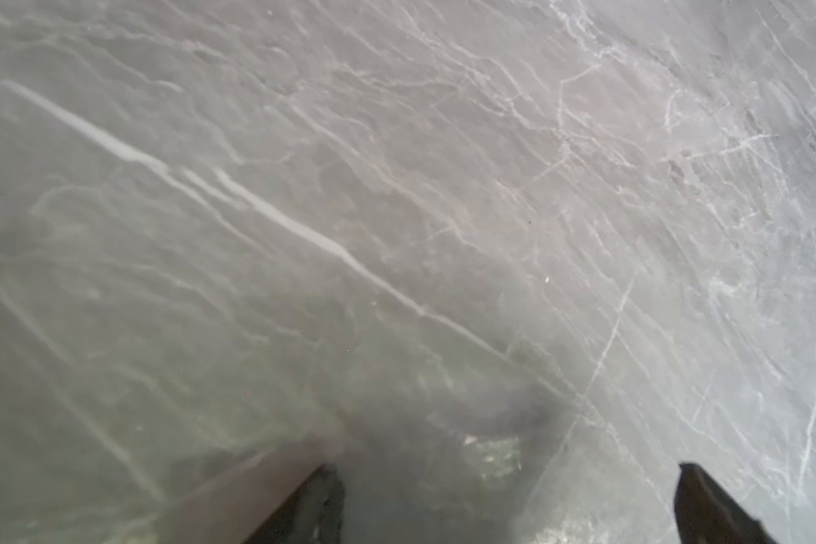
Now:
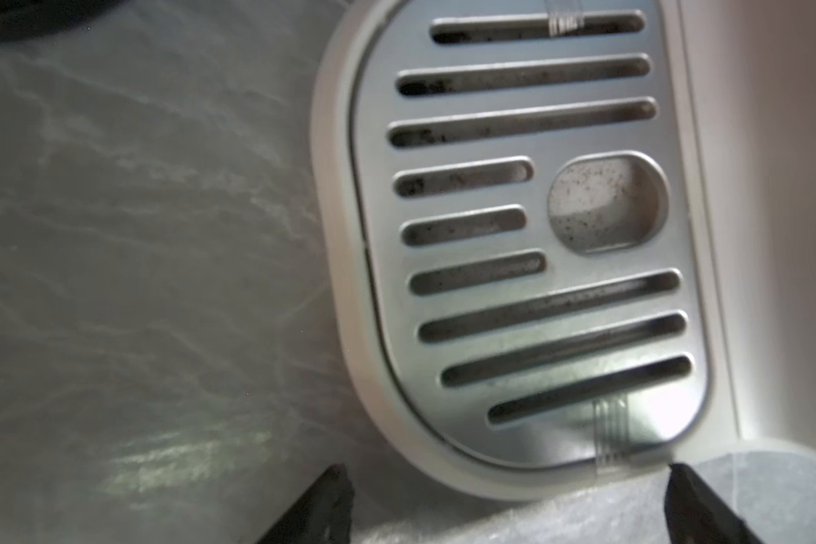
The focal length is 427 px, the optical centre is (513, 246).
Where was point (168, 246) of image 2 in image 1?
[503, 14]
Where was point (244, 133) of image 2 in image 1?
out of view
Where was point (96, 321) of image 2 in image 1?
[458, 43]
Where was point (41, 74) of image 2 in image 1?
out of view
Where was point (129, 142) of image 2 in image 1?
out of view
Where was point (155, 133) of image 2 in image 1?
out of view
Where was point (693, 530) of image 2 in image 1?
on the gripper
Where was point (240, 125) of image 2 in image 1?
out of view
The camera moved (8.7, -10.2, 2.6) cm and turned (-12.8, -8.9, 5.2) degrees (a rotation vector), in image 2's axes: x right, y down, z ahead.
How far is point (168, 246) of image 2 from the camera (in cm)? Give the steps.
In image 1: (503, 14)
Lens distortion: small, but non-square pixels can throw off triangulation
Depth by eye ≈ 9.6 cm
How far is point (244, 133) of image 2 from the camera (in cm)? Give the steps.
In image 1: out of view, so can't triangulate
Depth by eye ≈ 9.9 cm
